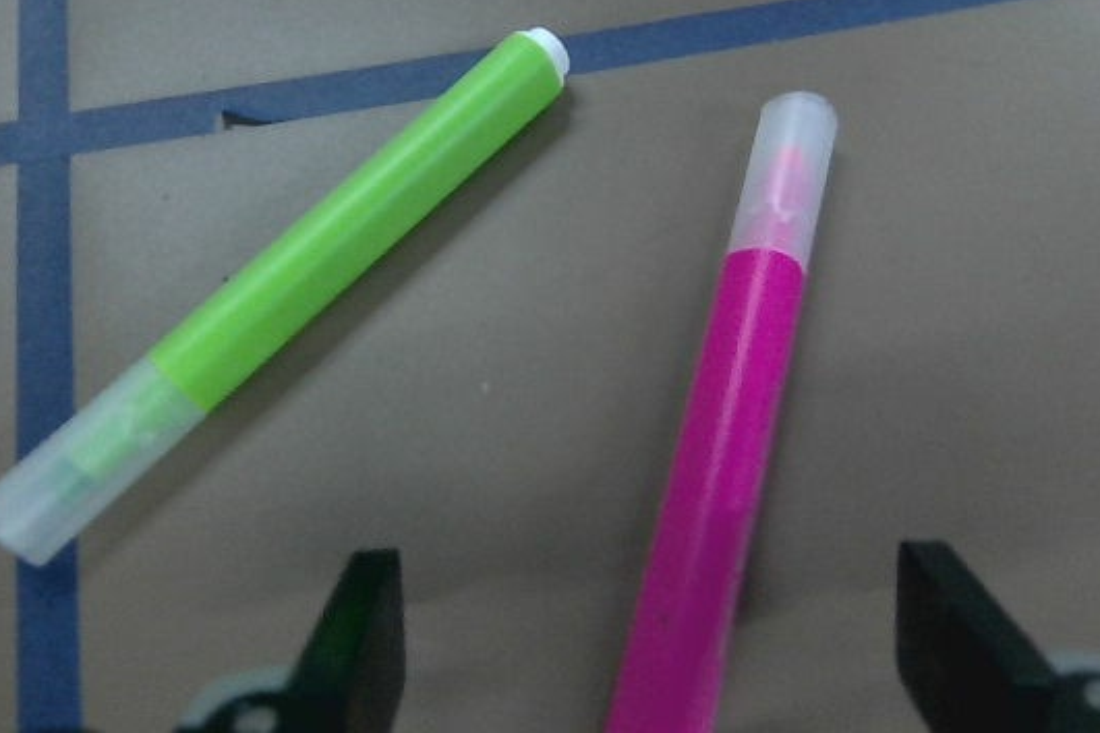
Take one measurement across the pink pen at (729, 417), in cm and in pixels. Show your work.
True size ≈ 1.5 cm
Opposite edges: (688, 408), (773, 427)
Size in pixels = √((773 − 688)² + (427 − 408)²) = 87 px
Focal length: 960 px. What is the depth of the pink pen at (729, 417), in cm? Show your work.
Depth = focal length × true size ÷ size in pixels = 960 × 1.5 ÷ 87 = 16.6 cm
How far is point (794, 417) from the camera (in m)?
0.179
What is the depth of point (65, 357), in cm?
18.0
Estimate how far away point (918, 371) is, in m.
0.183
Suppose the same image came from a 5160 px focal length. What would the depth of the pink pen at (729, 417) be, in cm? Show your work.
Depth = focal length × true size ÷ size in pixels = 5160 × 1.5 ÷ 87 = 89.0 cm
